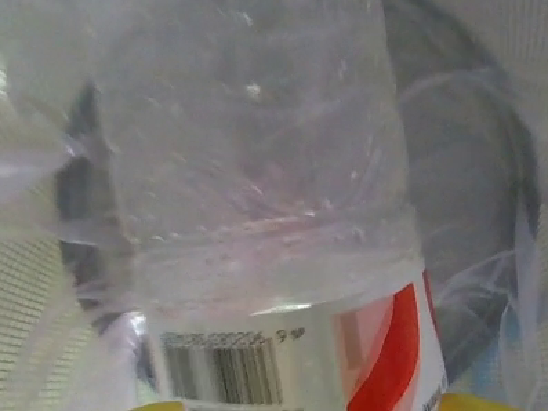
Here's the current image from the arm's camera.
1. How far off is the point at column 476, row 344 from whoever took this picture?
26.1 cm.
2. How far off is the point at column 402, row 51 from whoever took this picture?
23.7 cm.
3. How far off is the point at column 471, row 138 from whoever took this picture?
24.6 cm.
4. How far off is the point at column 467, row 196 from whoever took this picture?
25.1 cm.
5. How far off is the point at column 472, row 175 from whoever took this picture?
24.9 cm.
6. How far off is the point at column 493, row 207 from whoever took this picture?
25.0 cm.
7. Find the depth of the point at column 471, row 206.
25.1 cm.
